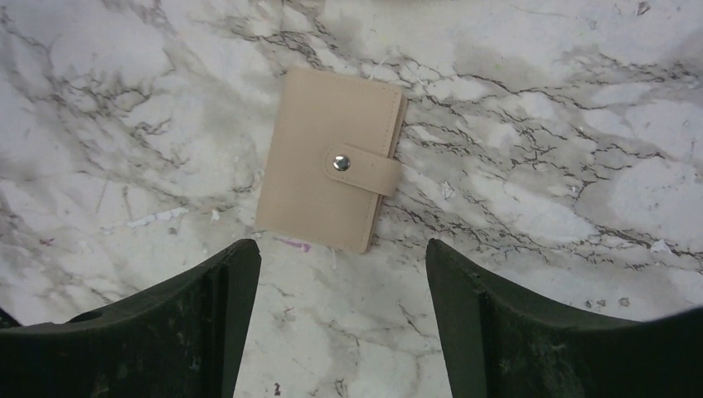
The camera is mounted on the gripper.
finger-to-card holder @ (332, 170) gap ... 0.09 m.
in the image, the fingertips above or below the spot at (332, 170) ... Below.
